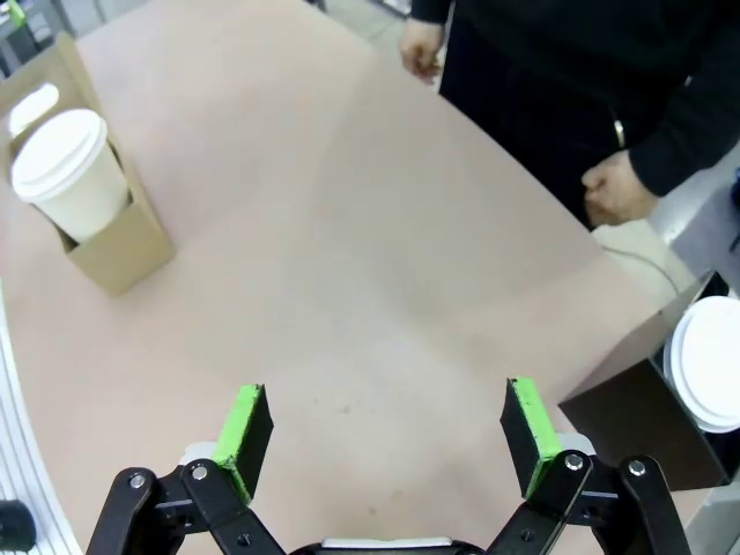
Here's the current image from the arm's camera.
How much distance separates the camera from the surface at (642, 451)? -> About 24.6 centimetres
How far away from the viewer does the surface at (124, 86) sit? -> About 53.7 centimetres
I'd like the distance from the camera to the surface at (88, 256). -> About 32.0 centimetres
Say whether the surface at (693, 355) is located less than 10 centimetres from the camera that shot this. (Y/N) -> N
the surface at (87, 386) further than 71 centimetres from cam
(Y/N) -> N
